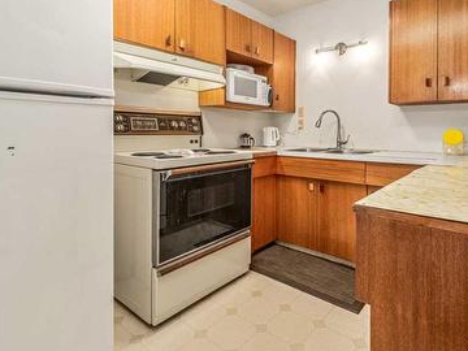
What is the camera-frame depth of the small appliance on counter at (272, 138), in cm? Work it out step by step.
Opposite edges: (271, 126), (271, 147)
Physical span parallel to the image plane ≈ 22.1 cm
Span in the image = 147 − 126 = 21 px
Focal length ≈ 290 px
Depth = focal length × physical span / span in the image = 290 × 22.1 / 21 = 305.2 cm
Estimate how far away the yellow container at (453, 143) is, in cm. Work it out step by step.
Opposite edges: (453, 128), (453, 155)
Physical span parallel to the image plane ≈ 21.1 cm
Span in the image = 155 − 128 = 27 px
Depth = focal length × physical span / span in the image = 290 × 21.1 / 27 = 226.6 cm
